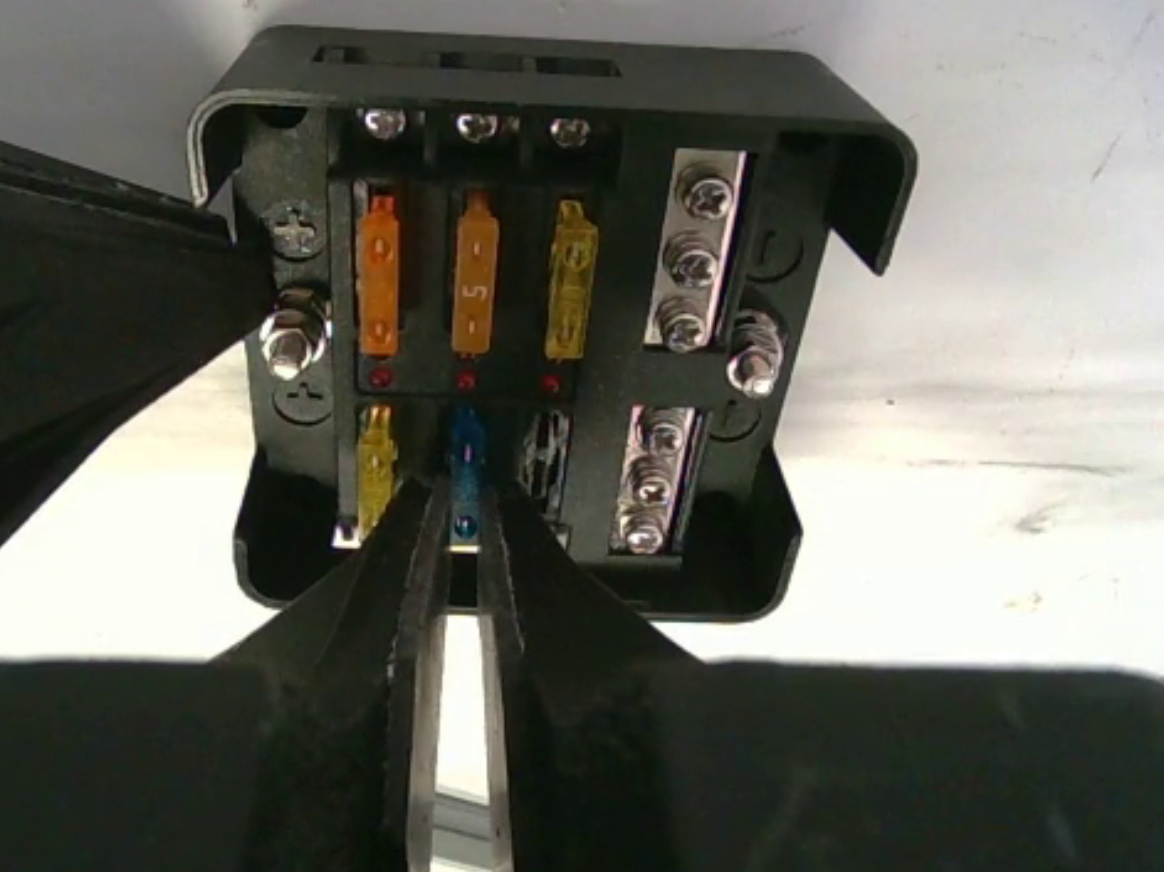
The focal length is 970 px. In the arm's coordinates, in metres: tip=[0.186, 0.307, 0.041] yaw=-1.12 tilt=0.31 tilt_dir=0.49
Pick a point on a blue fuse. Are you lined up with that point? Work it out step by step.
Blue fuse: at (465, 460)
Spot straight below the gripper: (445, 491)
Gap right in the picture ≈ 0.004 m
Gap up in the picture ≈ 0.005 m
Picture right, in the arm's axes = (cos(yaw), sin(yaw)) = (cos(-1.12), sin(-1.12)) = (0.436, -0.900)
Picture up, in the arm's axes = (-sin(yaw), cos(yaw)) = (0.900, 0.436)
Move = gap right × picture right + gap up × picture up = 0.004 × (0.436, -0.900) + 0.005 × (0.900, 0.436) = (0.006, -0.001) m
New position = tip + move = (0.186, 0.307) + (0.006, -0.001) = (0.192, 0.306) m
Distance to move = √(0.006² + (-0.001)²) = 0.006 m
Lined up (within 0.02 m)? 0.006 < 0.02, so yes
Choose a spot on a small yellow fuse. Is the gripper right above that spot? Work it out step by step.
Small yellow fuse: at (577, 238)
Spot straight below the gripper: (445, 491)
Gap right in the picture ≈ 0.018 m
Gap up in the picture ≈ 0.042 m
Picture right, in the arm's axes = (cos(yaw), sin(yaw)) = (cos(-1.12), sin(-1.12)) = (0.436, -0.900)
Picture up, in the arm's axes = (-sin(yaw), cos(yaw)) = (0.900, 0.436)
Move = gap right × picture right + gap up × picture up = 0.018 × (0.436, -0.900) + 0.042 × (0.900, 0.436) = (0.046, 0.002) m
New position = tip + move = (0.186, 0.307) + (0.046, 0.002) = (0.232, 0.309) m
Distance to move = √(0.046² + 0.002²) = 0.046 m
Lined up (within 0.02 m)? 0.046 ≥ 0.02, so no
